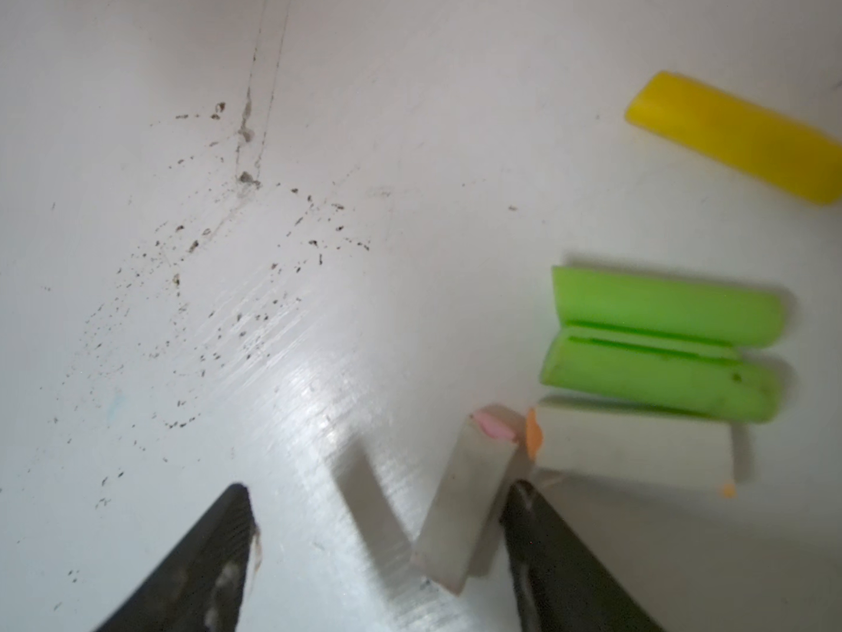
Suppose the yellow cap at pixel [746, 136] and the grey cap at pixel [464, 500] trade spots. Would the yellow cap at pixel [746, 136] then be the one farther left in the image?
Yes.

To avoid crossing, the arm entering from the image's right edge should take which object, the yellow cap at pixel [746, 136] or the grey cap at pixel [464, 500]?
The yellow cap.

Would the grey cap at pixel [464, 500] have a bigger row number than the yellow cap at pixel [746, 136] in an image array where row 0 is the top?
Yes.

